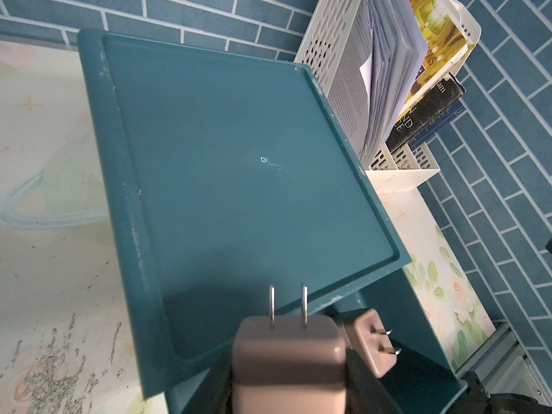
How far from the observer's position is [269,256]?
140 mm

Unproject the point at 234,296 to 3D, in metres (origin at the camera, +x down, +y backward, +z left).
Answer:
(0.045, -0.122, 0.022)

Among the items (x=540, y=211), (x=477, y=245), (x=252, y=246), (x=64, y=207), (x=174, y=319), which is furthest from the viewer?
(x=477, y=245)

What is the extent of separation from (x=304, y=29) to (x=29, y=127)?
0.528 meters

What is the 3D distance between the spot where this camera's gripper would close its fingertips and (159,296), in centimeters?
6.4

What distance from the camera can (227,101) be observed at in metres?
0.184

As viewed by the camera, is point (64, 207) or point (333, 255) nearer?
point (333, 255)

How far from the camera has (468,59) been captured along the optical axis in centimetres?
54.2

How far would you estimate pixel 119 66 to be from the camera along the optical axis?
160 mm

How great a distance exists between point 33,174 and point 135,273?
0.336 m

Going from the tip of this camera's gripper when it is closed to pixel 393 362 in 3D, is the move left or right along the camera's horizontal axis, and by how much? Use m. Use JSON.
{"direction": "right", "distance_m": 0.085}

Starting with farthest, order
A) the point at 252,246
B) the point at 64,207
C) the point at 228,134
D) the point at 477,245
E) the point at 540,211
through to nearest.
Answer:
the point at 477,245 → the point at 540,211 → the point at 64,207 → the point at 228,134 → the point at 252,246

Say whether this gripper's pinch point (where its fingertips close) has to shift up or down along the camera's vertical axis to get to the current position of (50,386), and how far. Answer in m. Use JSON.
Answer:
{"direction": "down", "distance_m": 0.117}

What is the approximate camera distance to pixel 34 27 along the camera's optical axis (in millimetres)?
416

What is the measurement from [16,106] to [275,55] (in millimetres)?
473

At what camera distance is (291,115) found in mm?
205

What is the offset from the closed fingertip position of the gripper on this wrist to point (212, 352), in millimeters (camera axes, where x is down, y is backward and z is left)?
(8, -14, 35)

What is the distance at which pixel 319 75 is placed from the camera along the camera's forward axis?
1.422 ft

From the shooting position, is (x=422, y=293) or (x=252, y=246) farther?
(x=422, y=293)

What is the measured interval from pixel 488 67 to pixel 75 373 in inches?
34.56

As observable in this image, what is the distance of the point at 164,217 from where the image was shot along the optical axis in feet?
0.421

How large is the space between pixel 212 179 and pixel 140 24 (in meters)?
0.467

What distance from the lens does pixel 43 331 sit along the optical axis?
0.258m

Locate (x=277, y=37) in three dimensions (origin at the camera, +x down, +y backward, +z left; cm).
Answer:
(-35.6, -54.1, -0.6)

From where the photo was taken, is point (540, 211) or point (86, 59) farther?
point (540, 211)

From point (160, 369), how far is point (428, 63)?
0.501 meters

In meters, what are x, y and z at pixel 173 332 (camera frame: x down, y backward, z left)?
(0.054, -0.106, 0.047)
